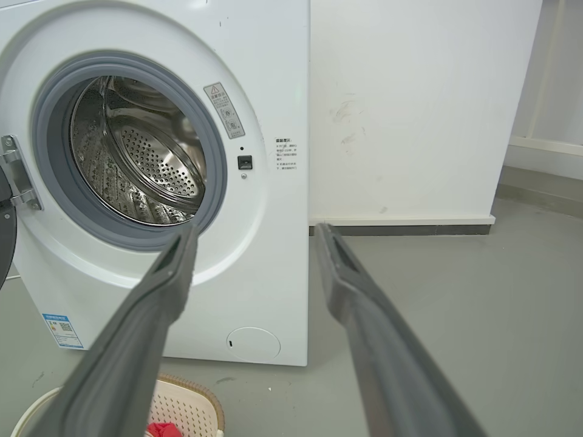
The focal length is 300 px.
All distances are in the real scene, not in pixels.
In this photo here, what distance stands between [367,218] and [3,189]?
1.05m

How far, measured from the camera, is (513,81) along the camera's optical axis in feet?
3.21

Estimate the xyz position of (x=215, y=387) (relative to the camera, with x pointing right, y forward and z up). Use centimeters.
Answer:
(-17.0, 65.4, -38.1)

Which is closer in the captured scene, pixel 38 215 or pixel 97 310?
pixel 38 215

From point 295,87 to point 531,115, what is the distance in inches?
52.93

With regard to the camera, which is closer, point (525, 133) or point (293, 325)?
point (293, 325)

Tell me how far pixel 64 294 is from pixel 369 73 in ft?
3.35

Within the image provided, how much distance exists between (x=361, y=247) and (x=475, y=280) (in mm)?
354

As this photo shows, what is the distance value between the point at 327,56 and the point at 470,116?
1.625 feet

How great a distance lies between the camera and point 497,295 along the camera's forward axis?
91.7 centimetres

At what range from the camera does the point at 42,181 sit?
493 millimetres

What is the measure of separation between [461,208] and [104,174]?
3.860 feet

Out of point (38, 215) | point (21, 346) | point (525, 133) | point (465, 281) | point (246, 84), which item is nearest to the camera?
point (246, 84)

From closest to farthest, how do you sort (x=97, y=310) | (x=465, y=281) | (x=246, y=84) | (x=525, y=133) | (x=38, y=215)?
(x=246, y=84) → (x=38, y=215) → (x=97, y=310) → (x=465, y=281) → (x=525, y=133)

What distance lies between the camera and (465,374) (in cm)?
69.8

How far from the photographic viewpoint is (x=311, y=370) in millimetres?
699

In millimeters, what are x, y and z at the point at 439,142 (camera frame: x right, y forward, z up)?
(480, 1045, 251)

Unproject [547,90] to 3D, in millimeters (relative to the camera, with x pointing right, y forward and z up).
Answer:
(1005, 1268, 505)

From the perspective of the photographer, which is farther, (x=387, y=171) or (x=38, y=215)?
(x=387, y=171)

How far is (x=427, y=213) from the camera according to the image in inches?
45.42

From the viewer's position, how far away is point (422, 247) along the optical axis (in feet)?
3.72

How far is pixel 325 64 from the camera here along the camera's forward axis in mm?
935

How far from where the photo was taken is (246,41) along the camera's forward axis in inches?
15.04
